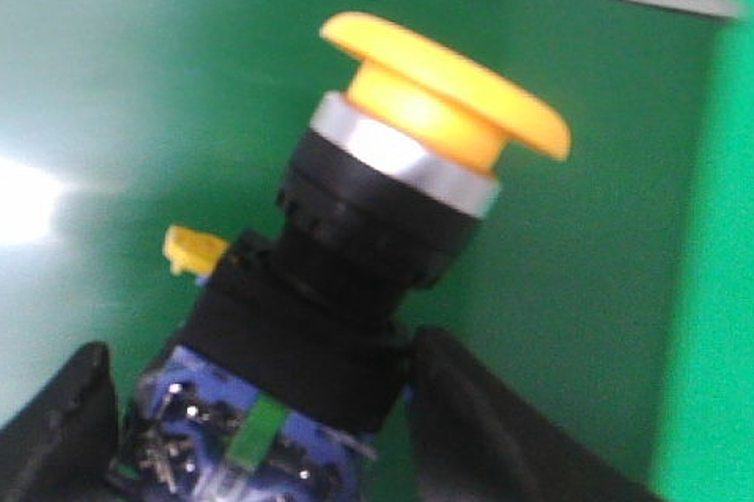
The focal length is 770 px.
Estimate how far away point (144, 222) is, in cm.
19.6
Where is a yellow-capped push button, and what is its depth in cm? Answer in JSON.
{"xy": [422, 88], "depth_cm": 10.3}
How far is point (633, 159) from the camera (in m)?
0.221
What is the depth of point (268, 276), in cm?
11.1
